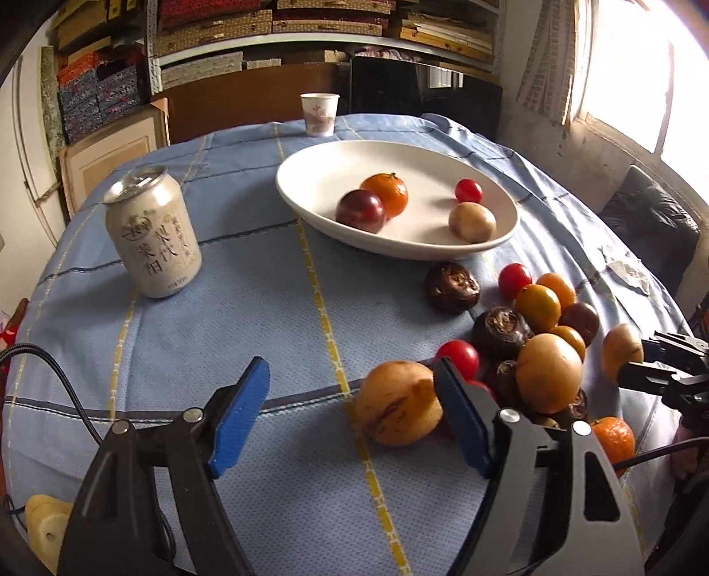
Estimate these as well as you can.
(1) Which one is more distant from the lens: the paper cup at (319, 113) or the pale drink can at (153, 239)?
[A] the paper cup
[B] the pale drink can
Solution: A
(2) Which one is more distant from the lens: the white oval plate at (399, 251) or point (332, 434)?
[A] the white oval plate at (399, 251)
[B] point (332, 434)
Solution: A
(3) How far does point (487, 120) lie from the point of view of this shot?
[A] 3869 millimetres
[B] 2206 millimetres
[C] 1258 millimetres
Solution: C
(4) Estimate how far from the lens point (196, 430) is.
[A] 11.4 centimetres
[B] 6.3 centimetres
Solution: B
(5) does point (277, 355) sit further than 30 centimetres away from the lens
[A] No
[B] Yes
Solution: A
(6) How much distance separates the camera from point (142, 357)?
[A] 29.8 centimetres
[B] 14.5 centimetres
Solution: B
